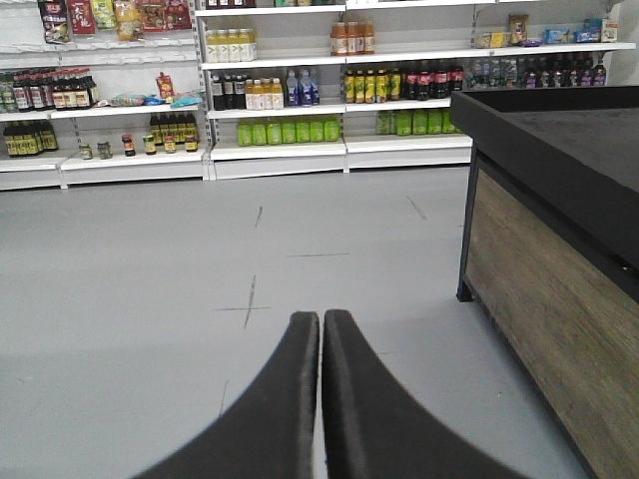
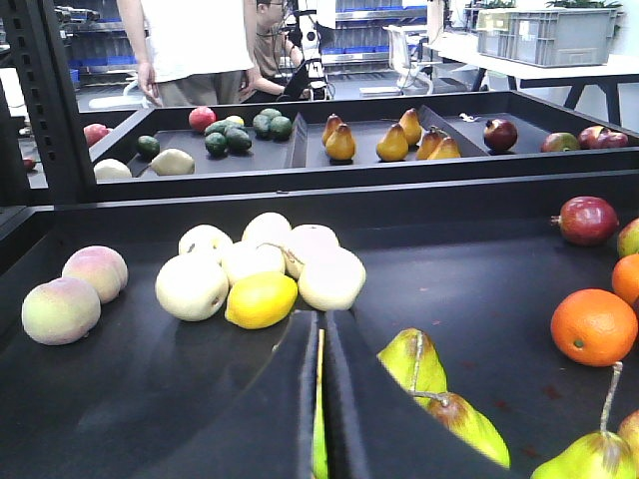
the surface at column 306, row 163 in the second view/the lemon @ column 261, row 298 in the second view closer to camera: the lemon @ column 261, row 298 in the second view
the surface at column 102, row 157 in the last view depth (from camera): 1.12 m
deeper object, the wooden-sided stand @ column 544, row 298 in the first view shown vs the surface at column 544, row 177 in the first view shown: the wooden-sided stand @ column 544, row 298 in the first view shown
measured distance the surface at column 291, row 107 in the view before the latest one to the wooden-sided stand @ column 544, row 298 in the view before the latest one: 2.33 m
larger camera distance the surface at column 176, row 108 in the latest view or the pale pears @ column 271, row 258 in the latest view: the surface at column 176, row 108 in the latest view
